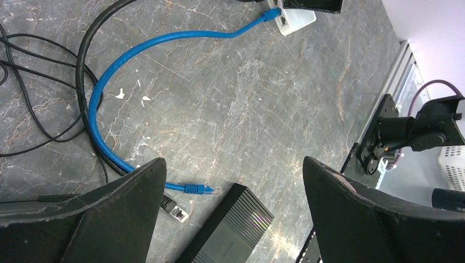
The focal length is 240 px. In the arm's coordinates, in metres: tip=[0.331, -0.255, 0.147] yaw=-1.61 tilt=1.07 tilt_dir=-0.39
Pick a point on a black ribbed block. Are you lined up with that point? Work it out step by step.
Black ribbed block: at (225, 241)
Where the gripper would land if lowered vertically: (169, 157)
Gap right in the image ≈ 0.061 m
Gap up in the image ≈ -0.098 m
Image right, in the arm's axes = (cos(yaw), sin(yaw)) = (cos(-1.61), sin(-1.61)) = (-0.039, -0.999)
Image up, in the arm's axes = (-sin(yaw), cos(yaw)) = (0.999, -0.039)
Move = gap right × image right + gap up × image up = 0.061 × (-0.039, -0.999) + (-0.098) × (0.999, -0.039) = (-0.100, -0.057) m
New position = tip + move = (0.331, -0.255) + (-0.100, -0.057) = (0.231, -0.312) m
Length of the move = √((-0.100)² + (-0.057)²) = 0.115 m
Lined up (within 0.02 m)? 0.115 ≥ 0.02, so no
